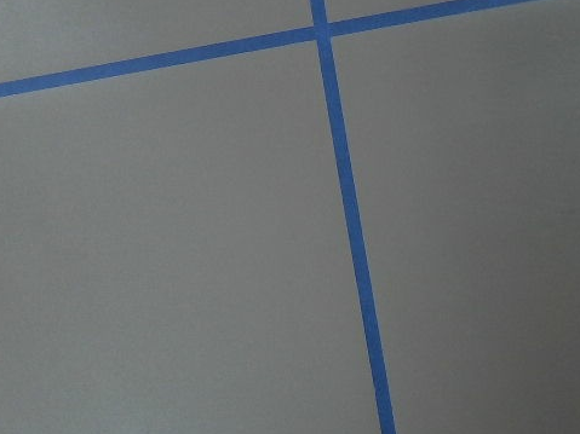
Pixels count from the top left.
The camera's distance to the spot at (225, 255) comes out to 40.0 cm.
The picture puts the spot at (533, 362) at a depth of 39.0 cm.
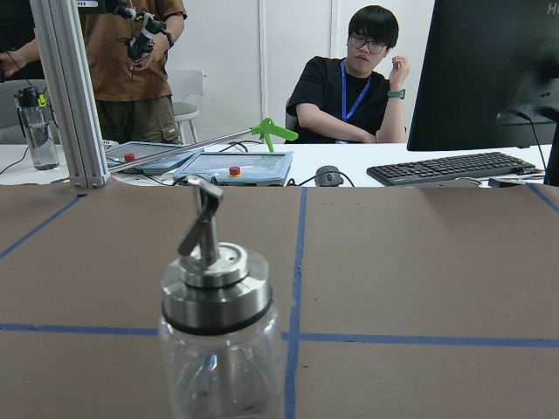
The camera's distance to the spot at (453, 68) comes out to 74.6 cm.
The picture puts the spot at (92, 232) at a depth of 59.3 cm.
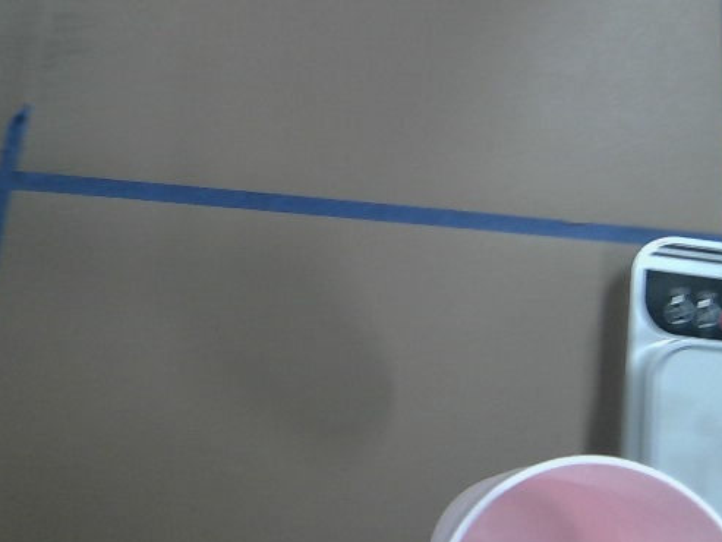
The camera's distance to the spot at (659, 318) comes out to 34.4 cm.
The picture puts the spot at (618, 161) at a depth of 37.7 cm.
